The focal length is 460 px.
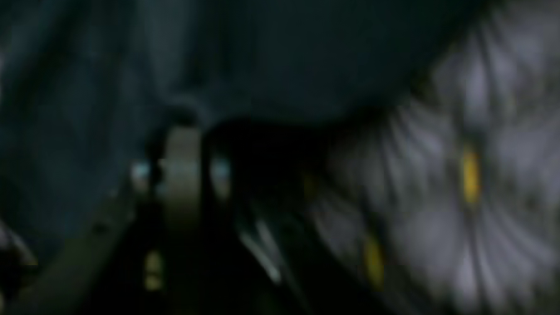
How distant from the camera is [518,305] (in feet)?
0.33

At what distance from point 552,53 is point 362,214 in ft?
0.16

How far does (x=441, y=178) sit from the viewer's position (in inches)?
4.32

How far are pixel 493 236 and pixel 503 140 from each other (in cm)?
2.0

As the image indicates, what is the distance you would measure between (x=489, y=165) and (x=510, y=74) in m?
0.02

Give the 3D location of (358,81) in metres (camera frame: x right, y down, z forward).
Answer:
(0.019, -0.019, 0.122)

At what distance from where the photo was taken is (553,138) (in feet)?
0.33

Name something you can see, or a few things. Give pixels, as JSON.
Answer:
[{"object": "dark fabric", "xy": [206, 1]}]

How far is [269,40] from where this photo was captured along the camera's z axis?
0.416 feet

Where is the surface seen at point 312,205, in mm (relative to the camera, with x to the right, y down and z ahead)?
(8, 13, 122)

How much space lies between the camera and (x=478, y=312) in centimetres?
10.2

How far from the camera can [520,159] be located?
0.339ft

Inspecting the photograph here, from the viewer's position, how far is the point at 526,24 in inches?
4.22

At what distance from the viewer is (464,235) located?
10.6 centimetres
